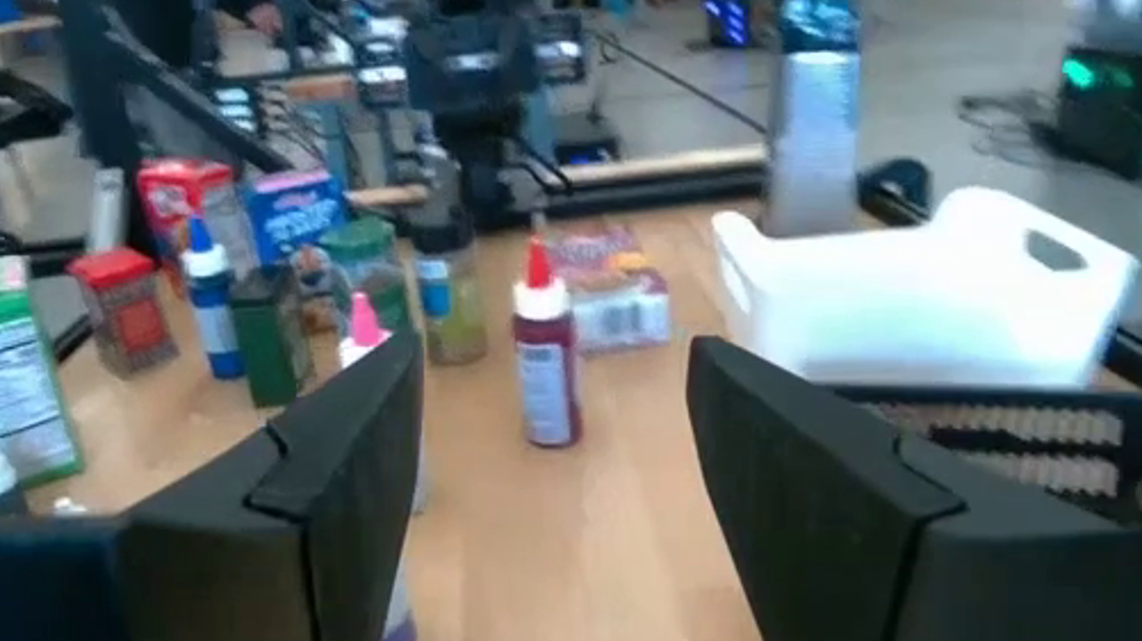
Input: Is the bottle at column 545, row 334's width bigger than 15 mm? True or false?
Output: true
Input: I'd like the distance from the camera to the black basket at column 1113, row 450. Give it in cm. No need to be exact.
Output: 33 cm
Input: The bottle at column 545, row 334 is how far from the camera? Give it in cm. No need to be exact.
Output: 40 cm
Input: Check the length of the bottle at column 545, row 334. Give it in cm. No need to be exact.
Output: 12 cm
